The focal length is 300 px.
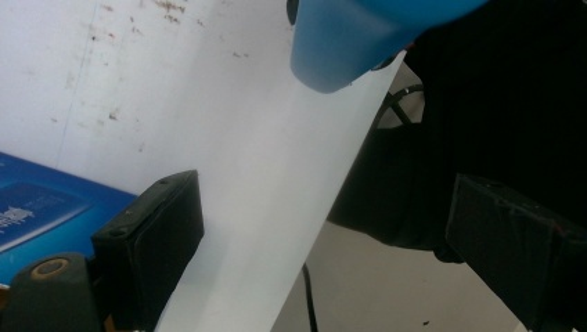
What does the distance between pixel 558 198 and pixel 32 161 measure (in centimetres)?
57.8

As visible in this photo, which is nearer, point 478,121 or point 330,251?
point 478,121

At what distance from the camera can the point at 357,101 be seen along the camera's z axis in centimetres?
33.0

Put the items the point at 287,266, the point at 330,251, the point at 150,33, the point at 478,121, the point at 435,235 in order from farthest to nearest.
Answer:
the point at 330,251 → the point at 435,235 → the point at 478,121 → the point at 287,266 → the point at 150,33

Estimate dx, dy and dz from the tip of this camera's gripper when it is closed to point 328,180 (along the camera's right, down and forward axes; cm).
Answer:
(3.1, 0.9, 23.6)

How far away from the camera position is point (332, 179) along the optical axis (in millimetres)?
350

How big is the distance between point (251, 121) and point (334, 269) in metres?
0.915

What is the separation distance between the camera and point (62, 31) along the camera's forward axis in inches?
11.33

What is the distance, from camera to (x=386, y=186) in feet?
1.551

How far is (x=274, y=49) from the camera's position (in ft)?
1.015

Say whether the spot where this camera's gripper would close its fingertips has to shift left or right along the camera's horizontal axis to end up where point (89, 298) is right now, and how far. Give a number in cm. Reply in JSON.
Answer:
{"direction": "left", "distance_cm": 4.6}

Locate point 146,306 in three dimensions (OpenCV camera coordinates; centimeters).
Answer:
(-3.4, 3.2, 6.8)

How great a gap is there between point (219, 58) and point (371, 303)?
45.37 inches

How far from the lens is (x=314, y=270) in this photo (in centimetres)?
110.2

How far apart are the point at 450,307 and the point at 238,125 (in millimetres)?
1294

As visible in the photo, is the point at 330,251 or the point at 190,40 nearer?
the point at 190,40

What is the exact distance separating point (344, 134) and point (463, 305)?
1.242 meters

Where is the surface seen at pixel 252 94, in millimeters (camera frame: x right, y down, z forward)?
(-44, -76, 319)

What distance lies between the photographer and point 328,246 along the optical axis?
42.55 inches

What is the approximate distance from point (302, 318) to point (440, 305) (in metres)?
0.568

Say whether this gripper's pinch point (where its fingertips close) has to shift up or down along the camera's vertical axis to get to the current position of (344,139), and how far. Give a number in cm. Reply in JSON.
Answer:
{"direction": "up", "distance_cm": 3.8}

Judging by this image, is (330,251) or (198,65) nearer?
(198,65)

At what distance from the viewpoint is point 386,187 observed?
1.553 ft

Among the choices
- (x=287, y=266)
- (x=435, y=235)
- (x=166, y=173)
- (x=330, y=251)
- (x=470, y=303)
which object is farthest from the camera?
(x=470, y=303)

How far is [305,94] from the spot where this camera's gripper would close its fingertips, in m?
0.227

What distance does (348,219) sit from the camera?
0.520 metres

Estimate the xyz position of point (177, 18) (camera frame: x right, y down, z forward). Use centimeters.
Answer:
(-11.4, -14.5, 29.4)
